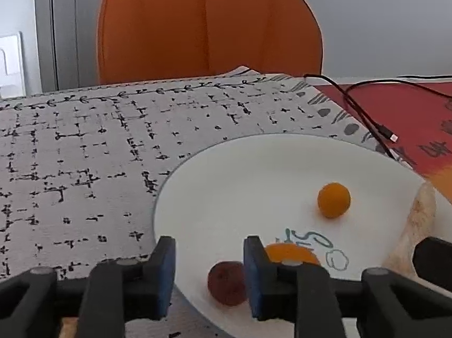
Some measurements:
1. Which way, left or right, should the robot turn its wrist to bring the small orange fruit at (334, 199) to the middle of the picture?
Right
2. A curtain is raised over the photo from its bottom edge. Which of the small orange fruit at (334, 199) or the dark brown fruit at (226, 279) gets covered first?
The dark brown fruit
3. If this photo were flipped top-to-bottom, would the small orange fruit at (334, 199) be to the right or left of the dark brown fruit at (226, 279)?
Right
